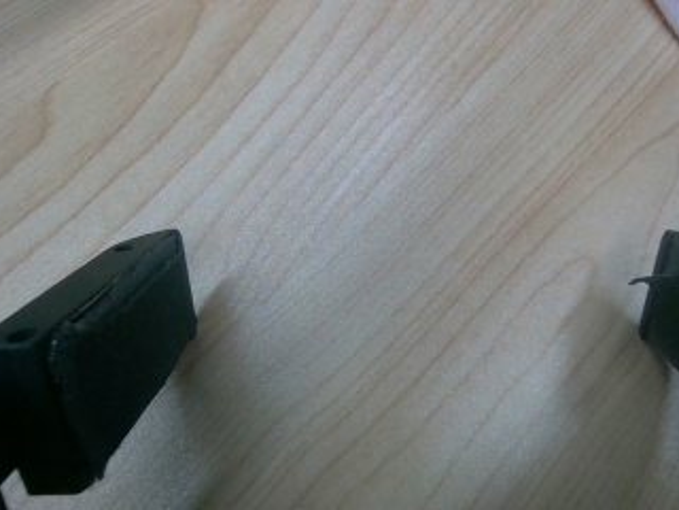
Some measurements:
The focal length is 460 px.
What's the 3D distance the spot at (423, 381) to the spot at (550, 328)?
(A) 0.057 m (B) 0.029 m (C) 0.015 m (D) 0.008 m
(B)
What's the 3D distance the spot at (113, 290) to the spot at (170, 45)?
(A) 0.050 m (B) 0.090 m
(B)
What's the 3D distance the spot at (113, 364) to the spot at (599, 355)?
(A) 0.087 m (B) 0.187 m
(A)
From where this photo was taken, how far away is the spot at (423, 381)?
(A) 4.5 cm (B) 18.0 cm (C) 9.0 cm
(C)
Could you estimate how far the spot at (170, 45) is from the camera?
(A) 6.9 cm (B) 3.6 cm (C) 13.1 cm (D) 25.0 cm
(C)
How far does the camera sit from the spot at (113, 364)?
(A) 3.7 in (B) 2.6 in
(B)
